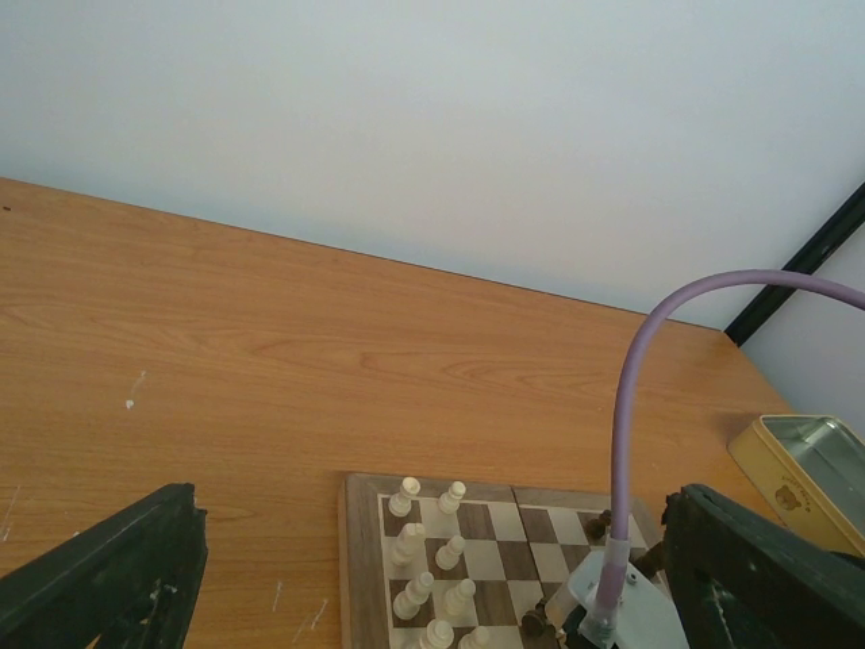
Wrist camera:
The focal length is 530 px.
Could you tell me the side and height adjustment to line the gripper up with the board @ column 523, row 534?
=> right by 71 millimeters and down by 253 millimeters
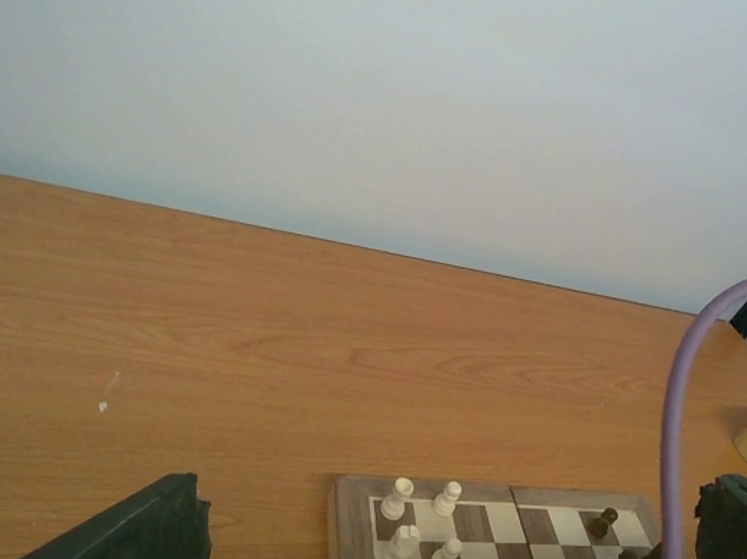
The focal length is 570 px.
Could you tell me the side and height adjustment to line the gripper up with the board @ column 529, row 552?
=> right by 58 millimeters and down by 270 millimeters
